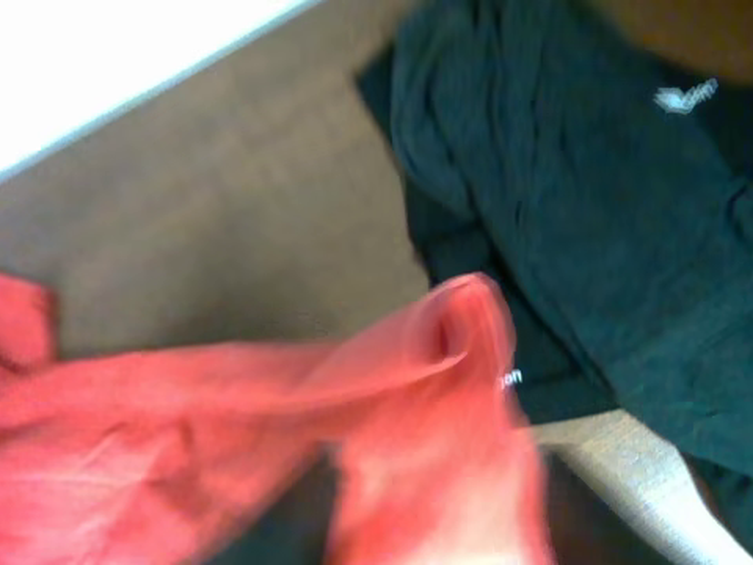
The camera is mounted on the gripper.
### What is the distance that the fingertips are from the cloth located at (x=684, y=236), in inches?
12.7

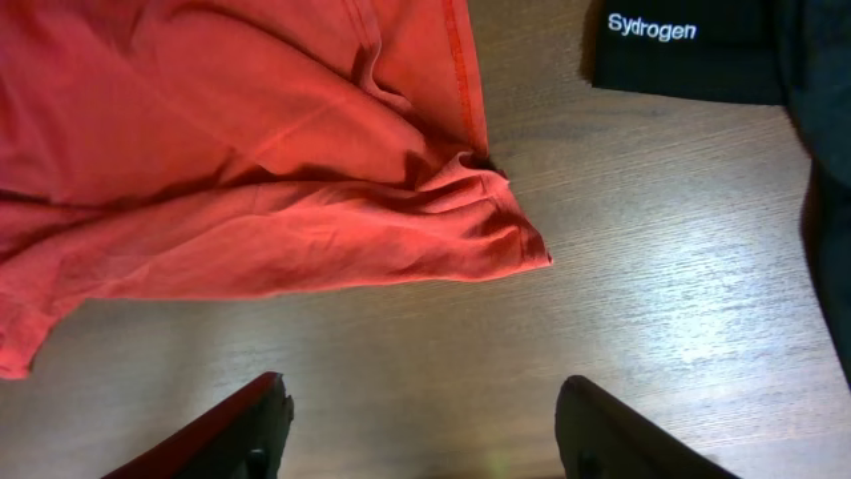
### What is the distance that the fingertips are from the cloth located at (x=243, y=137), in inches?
10.1

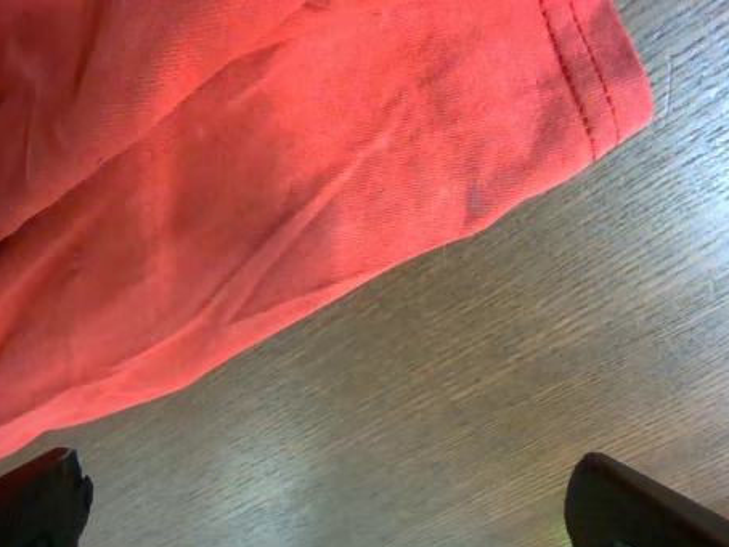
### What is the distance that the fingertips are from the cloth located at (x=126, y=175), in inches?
3.8

